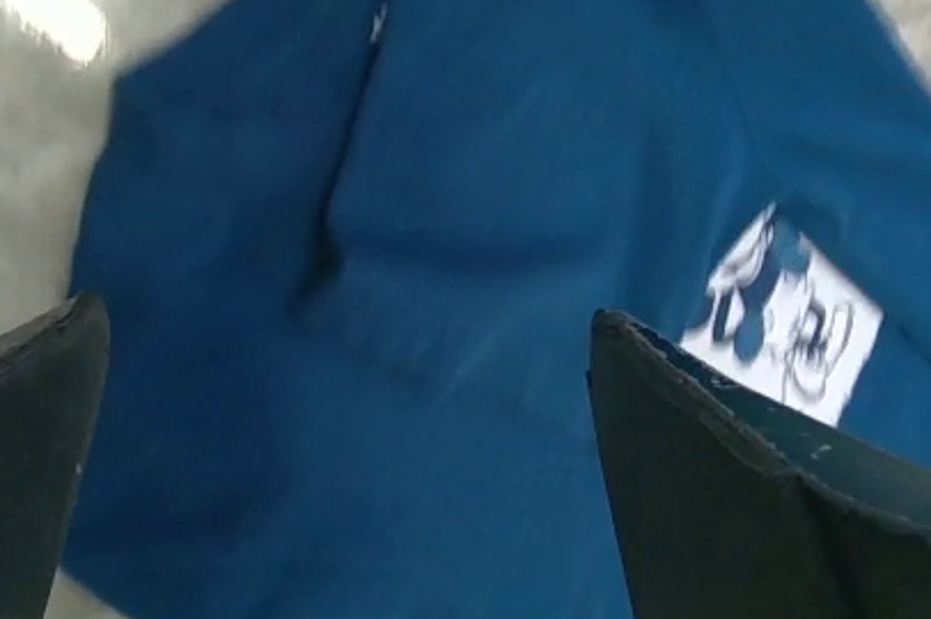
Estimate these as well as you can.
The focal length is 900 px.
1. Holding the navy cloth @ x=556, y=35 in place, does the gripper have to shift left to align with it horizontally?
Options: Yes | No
No
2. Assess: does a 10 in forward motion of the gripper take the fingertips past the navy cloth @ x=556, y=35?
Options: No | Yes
Yes
